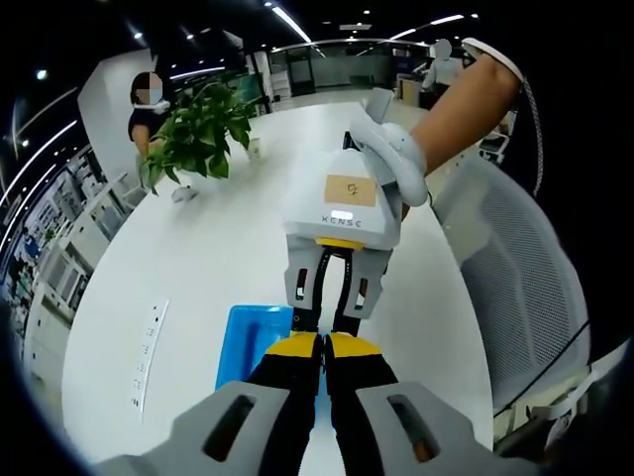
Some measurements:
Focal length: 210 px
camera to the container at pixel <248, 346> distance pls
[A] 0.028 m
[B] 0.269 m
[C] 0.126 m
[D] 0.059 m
B

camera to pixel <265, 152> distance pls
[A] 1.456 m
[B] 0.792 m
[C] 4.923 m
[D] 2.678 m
B

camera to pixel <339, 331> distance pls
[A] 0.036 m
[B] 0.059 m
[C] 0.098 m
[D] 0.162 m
D

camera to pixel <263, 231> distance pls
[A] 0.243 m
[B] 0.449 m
B

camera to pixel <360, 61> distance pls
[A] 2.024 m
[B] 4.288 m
B

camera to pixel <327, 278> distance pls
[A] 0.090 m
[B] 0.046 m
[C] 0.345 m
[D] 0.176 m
C

